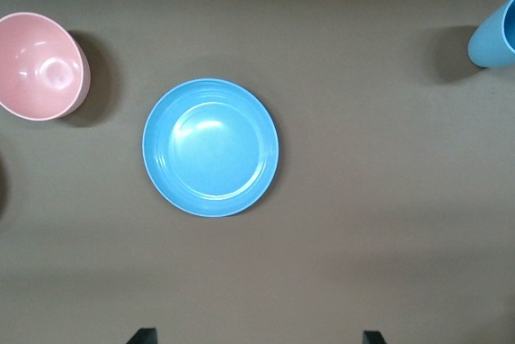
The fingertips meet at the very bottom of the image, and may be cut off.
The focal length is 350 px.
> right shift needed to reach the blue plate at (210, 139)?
no
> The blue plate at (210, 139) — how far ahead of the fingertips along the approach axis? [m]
0.377 m
